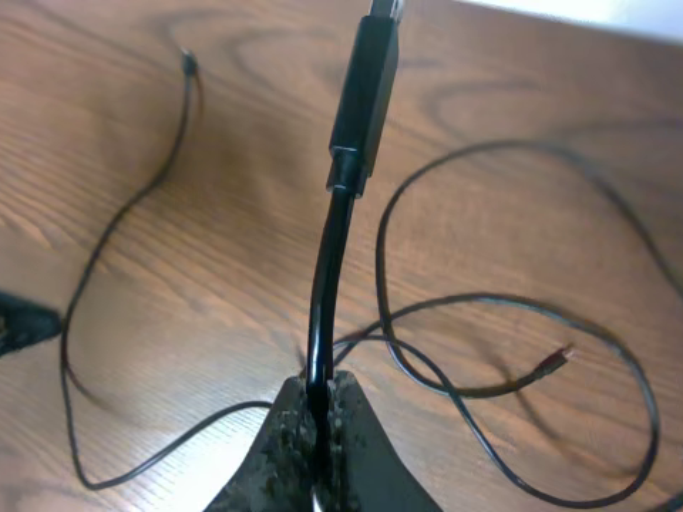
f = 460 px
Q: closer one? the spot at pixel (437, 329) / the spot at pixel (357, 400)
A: the spot at pixel (357, 400)
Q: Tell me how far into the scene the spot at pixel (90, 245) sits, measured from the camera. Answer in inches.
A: 17 inches
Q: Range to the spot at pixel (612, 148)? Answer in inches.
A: 15 inches
